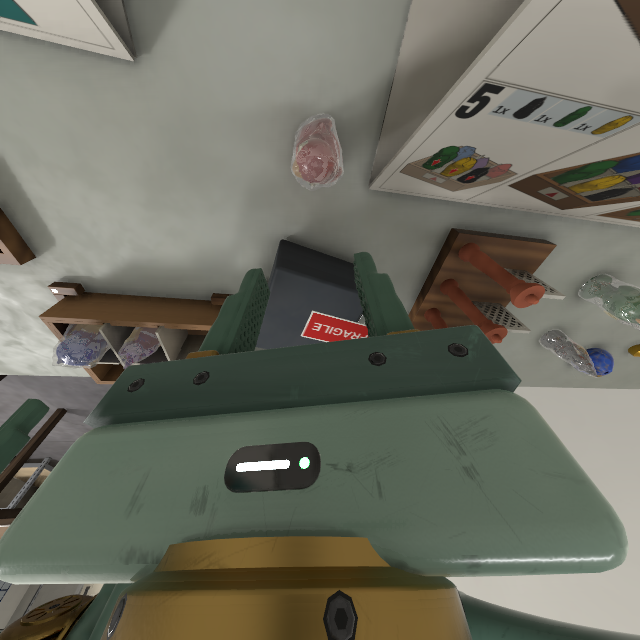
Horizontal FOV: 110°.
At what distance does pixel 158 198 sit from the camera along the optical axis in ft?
0.778

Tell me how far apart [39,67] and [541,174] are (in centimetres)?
40.6

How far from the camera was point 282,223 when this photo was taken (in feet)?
0.858

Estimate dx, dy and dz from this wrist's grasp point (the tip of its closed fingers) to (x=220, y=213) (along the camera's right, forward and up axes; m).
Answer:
(-0.104, 0.101, 0.088)

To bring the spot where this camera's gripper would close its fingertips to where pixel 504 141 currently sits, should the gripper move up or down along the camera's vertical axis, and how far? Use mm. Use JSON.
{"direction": "up", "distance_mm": 87}

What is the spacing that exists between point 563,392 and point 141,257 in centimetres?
157.2

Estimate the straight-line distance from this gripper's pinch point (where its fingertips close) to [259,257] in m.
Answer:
0.162

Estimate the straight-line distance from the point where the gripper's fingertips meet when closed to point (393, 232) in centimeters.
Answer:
17.8

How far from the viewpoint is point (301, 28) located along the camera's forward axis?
0.171 m

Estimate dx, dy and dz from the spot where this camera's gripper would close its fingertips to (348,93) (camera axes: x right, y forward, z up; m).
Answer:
(0.032, 0.046, 0.166)

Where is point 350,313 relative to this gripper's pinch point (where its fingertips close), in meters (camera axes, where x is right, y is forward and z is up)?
(0.042, 0.110, -0.023)

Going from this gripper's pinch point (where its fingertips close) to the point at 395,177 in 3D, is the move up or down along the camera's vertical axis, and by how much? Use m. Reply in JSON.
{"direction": "up", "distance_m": 0.102}

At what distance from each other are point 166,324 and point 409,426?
0.315 m

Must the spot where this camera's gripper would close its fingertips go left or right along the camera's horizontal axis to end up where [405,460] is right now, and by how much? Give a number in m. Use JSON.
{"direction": "right", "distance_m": 0.023}

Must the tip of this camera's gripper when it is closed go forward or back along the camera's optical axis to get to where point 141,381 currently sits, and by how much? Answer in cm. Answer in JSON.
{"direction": "back", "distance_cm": 8.2}

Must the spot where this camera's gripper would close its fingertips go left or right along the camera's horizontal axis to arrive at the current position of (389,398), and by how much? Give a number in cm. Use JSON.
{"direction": "right", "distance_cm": 2.4}

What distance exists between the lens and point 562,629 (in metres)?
0.180

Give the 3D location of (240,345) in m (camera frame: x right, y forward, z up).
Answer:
(-0.036, 0.101, -0.011)

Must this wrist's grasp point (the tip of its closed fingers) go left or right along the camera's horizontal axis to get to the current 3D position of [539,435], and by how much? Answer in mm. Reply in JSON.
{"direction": "right", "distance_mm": 47}

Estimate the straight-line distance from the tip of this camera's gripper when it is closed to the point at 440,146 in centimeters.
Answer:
13.0
